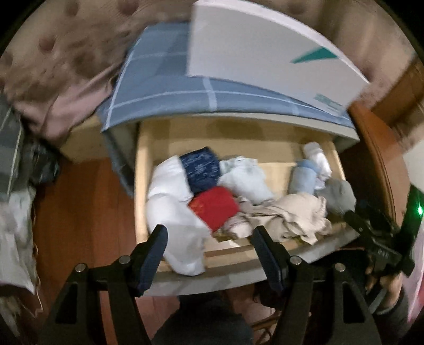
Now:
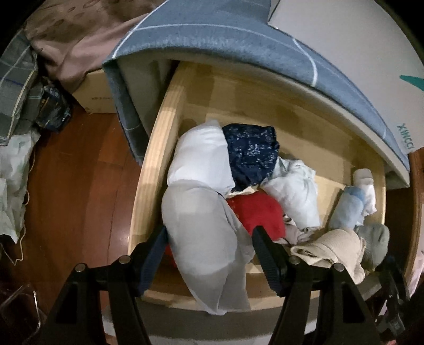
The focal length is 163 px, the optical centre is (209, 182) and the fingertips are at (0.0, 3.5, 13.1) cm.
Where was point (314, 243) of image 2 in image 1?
[264, 207]
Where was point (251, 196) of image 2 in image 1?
[206, 192]
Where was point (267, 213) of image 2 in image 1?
[220, 199]
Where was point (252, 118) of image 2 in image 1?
[200, 139]
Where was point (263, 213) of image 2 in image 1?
[216, 199]
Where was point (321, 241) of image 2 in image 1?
[271, 205]
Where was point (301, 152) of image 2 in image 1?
[247, 149]
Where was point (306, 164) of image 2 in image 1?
[247, 157]
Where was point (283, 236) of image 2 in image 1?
[239, 210]
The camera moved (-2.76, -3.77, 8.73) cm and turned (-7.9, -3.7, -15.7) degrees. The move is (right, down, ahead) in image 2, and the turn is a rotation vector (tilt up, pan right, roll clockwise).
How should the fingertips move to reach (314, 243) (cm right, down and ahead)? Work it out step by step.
Same point in image 1: (264, 207)
Lens distortion: too large to triangulate
Depth ≈ 14.4 cm
Right of the camera ≈ 11.6 cm
Down from the camera ≈ 6.7 cm
Offset = (right, down, depth) - fingertips = (11.6, 6.7, 14.4) - (0.0, 3.5, 13.1) = (11.6, 3.2, 1.3) cm
Between the fingers? no
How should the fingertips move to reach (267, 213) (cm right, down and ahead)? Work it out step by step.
Same point in image 1: (220, 199)
Lens distortion: small
Corrected for the turn = (220, 199) rotated by (7.9, 3.7, 15.7) degrees = (228, 181)
Parallax in x = 228 - 267 = -39 px
Pixels from centre = 228 - 209 = 19 px
Depth = (focal length × move right - pixels from centre × move ahead) / parallax = (163 × (-2.76) - 19 × 8.73) / (-39) = (-449.88 - 165.87) / (-39) = -615.75 / (-39) = 15.8 cm
Right of the camera ≈ 6.0 cm
Down from the camera ≈ 3.2 cm
Offset = (right, down, depth) - fingertips = (6.0, 3.2, 15.8) - (0.0, 3.5, 13.1) = (6.0, -0.3, 2.7) cm
Between the fingers? no
